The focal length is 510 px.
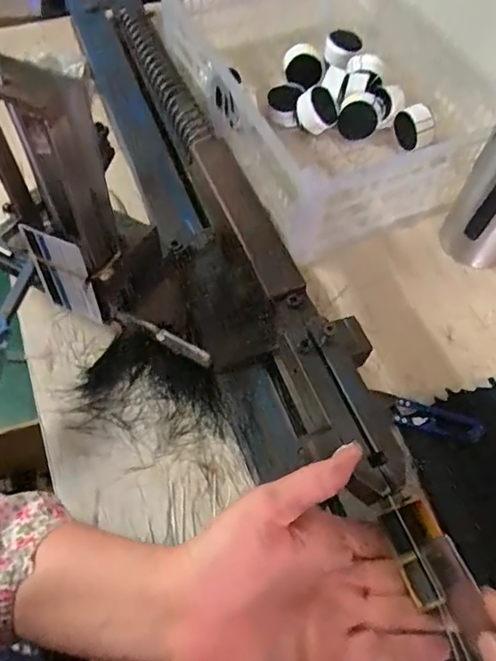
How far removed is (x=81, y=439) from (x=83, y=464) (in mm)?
25

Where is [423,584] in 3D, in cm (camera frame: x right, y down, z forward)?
(9.3, 13.6, 26.6)

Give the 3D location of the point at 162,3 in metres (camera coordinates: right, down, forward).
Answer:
(-0.108, -0.412, 0.653)

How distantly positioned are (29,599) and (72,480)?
6.83 inches

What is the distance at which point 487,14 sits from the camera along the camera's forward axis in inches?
23.45

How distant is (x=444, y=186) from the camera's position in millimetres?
565

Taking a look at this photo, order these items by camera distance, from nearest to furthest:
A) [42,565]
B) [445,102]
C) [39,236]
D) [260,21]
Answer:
1. [42,565]
2. [39,236]
3. [445,102]
4. [260,21]

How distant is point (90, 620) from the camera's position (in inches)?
9.79

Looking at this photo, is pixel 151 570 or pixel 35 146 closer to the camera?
pixel 151 570

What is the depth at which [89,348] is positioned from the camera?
498mm

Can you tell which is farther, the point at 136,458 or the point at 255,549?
the point at 136,458

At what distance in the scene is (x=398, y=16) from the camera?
671 mm

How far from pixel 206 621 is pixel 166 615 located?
0.02 metres

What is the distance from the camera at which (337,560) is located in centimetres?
26.0

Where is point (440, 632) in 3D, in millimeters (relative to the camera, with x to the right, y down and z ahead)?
(100, 156, 258)

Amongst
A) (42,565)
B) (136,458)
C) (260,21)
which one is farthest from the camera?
(260,21)

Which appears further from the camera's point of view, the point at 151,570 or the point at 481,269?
the point at 481,269

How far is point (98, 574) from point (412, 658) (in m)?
0.16

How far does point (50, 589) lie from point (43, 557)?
1.7 centimetres

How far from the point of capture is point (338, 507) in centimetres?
28.2

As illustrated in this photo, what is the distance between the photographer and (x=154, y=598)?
0.24 meters

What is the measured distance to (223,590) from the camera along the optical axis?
23.6 cm

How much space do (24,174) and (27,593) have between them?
264 millimetres
